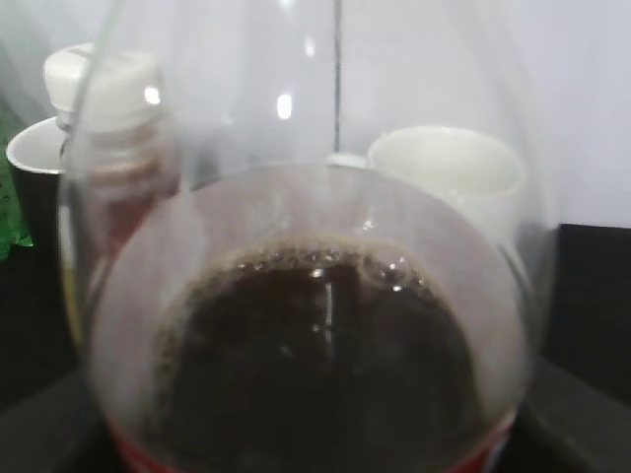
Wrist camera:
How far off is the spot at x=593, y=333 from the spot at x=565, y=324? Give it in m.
0.016m
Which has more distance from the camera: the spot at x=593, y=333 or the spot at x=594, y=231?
The spot at x=594, y=231
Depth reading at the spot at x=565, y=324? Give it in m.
0.302m
